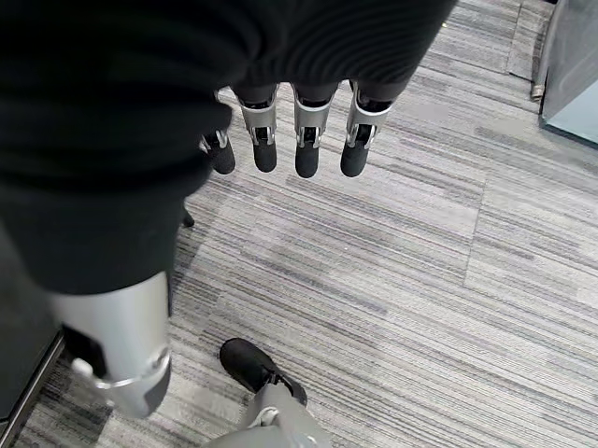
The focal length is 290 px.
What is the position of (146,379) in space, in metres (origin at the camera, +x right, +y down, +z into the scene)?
(-0.039, 0.039, 0.082)

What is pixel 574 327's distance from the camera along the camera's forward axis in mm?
568

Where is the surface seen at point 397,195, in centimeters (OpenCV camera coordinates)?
(25.0, -9.6, 66.2)

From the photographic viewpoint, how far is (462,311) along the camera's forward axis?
1.898 feet

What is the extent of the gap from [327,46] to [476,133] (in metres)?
0.809

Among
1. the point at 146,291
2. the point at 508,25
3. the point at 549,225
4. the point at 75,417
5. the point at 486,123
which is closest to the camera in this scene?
the point at 146,291

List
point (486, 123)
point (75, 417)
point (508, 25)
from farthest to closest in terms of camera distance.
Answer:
point (508, 25) > point (486, 123) > point (75, 417)

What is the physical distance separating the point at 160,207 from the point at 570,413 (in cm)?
77.4

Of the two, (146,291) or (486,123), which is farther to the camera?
(486,123)

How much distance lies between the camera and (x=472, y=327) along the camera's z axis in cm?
56.9

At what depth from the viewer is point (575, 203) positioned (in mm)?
651

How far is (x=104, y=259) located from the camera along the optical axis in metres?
0.063

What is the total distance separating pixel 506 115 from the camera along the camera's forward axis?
2.389ft

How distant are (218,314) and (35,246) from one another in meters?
0.553

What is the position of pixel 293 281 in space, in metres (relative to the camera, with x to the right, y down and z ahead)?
(0.016, 0.088, 0.602)

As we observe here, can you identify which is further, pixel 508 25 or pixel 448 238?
pixel 508 25

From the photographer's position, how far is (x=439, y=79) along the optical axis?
2.516 ft

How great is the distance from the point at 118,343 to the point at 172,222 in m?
0.032

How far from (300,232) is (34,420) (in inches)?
23.64

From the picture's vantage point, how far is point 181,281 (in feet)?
1.989

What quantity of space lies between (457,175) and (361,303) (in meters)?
0.376

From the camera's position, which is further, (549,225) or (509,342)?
(549,225)

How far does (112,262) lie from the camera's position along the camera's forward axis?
6.5 cm
